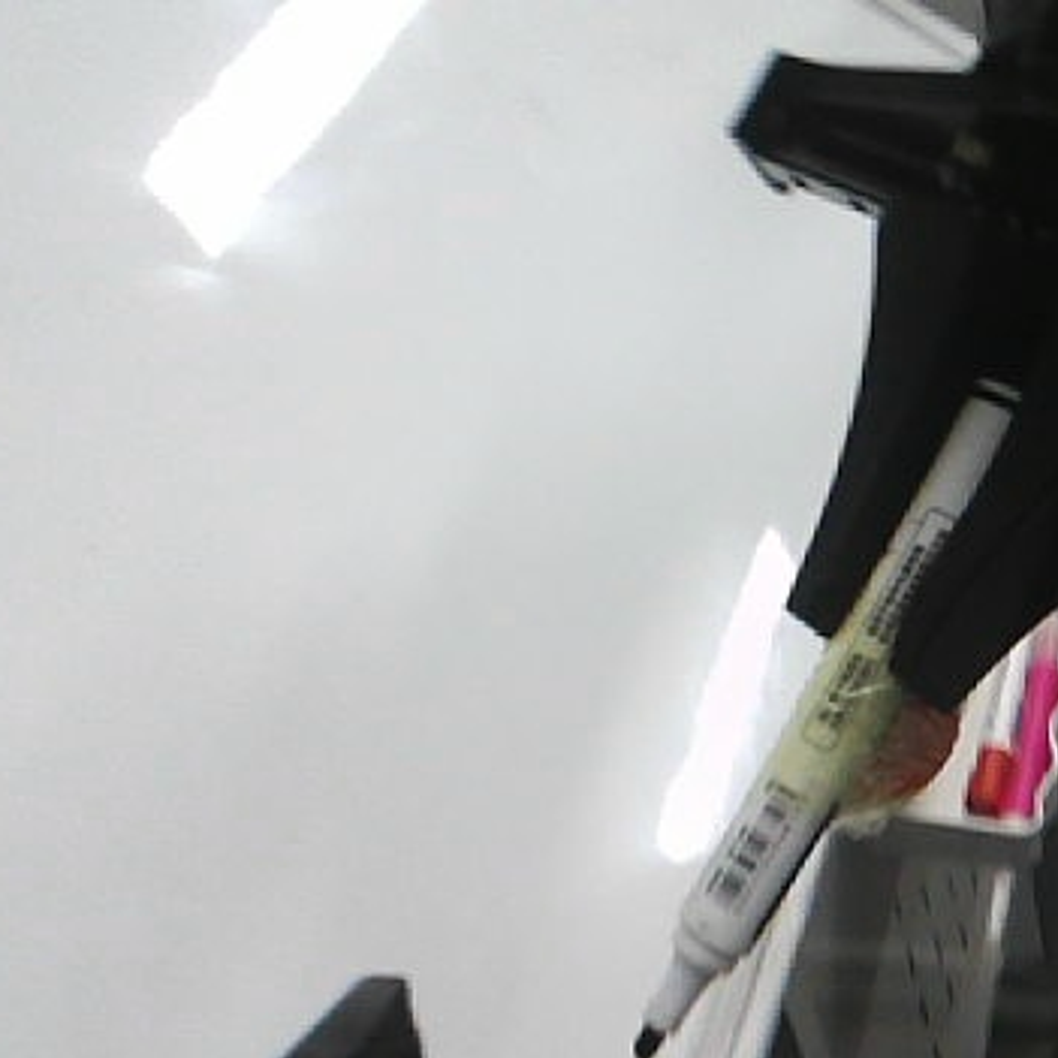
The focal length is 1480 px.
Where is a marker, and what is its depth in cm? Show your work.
Pixel: (848, 700)
Edge pixels: (793, 713), (869, 756)
Size in pixels = √((869 - 793)² + (756 - 713)²) = 87 px
Physical size ≈ 1.4 cm
Distance from the camera = focal length · physical size / size in pixels = 1480 · 1.4 / 87 = 23.8 cm
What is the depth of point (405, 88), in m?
0.529
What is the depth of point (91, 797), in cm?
34.2
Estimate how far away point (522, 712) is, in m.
0.405
